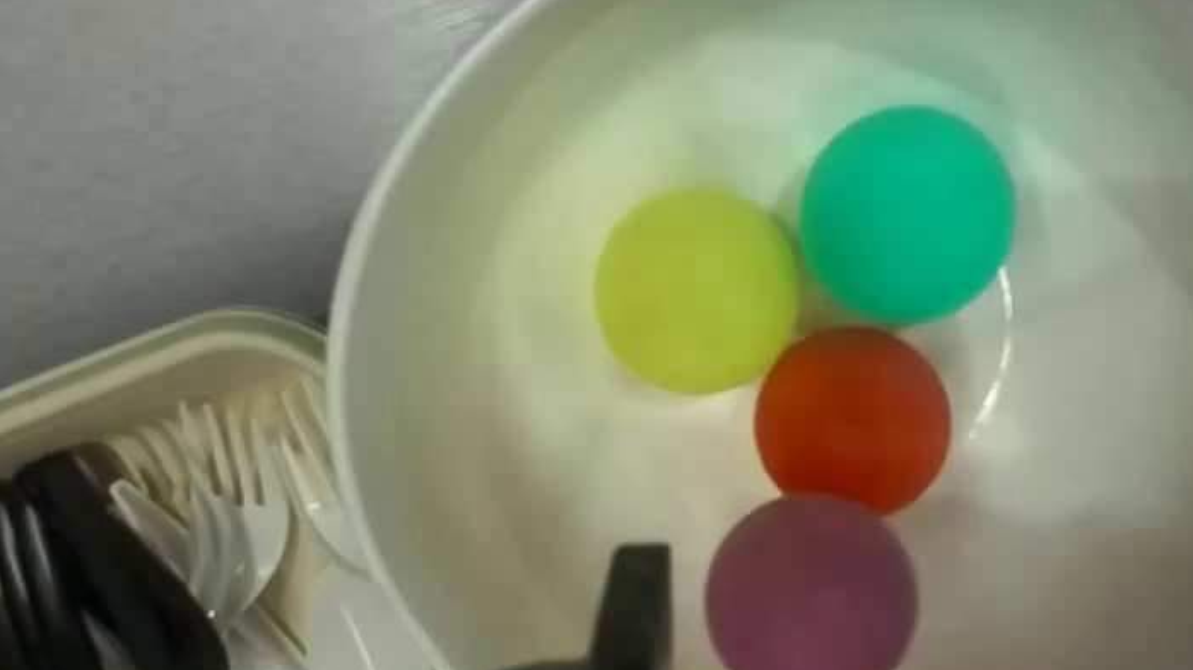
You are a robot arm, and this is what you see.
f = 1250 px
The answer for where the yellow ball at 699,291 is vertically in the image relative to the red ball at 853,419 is up.
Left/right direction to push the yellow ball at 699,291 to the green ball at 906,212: right.
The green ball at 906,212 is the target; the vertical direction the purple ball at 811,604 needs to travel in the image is up.
